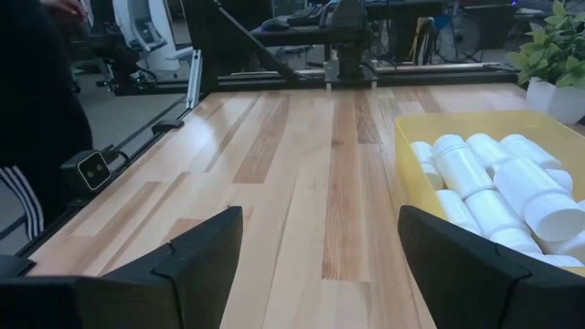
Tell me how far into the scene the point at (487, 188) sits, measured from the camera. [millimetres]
The camera is 297 millimetres from the point at (487, 188).
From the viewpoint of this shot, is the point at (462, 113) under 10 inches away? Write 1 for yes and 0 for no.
0
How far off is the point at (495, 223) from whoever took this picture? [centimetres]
I'd estimate 26.1 centimetres.
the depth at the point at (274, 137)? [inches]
Maybe 20.4 inches.
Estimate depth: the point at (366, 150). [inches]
Roughly 18.1 inches.
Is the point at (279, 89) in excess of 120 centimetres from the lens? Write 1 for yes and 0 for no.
0
